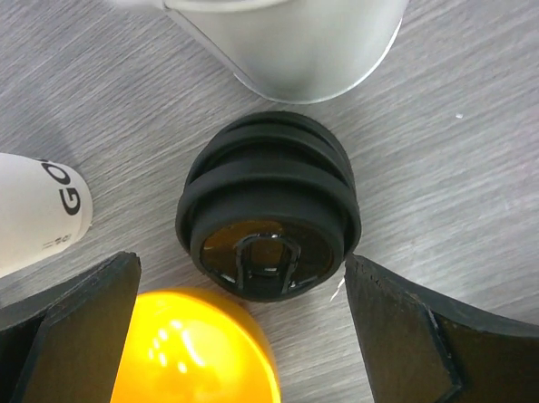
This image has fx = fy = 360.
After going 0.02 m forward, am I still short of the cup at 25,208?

yep

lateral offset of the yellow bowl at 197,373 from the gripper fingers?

0.030 m left

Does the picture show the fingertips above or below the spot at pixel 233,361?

above

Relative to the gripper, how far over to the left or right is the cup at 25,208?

0.115 m left

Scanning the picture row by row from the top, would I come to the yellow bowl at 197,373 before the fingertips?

nope

